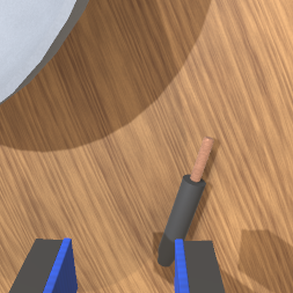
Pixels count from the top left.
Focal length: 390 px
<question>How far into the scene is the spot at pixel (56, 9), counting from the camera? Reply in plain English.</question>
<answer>The camera is separated from the spot at pixel (56, 9) by 0.132 m.</answer>
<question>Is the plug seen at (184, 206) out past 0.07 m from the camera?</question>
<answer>Yep</answer>
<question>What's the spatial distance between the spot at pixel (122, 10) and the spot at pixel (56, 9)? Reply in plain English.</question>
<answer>Taking depth into account, the spot at pixel (122, 10) and the spot at pixel (56, 9) are 0.025 m apart.</answer>
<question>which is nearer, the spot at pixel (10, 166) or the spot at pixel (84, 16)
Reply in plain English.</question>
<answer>Between the spot at pixel (10, 166) and the spot at pixel (84, 16), the lens is nearest to the spot at pixel (84, 16).</answer>
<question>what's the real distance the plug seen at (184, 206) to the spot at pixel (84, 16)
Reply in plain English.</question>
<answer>Measured in 3D, the distance from the plug seen at (184, 206) to the spot at pixel (84, 16) is 0.083 m.</answer>
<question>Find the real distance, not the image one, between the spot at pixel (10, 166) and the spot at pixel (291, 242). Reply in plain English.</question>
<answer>The spot at pixel (291, 242) lies at a distance from the spot at pixel (10, 166) of about 0.129 m.</answer>
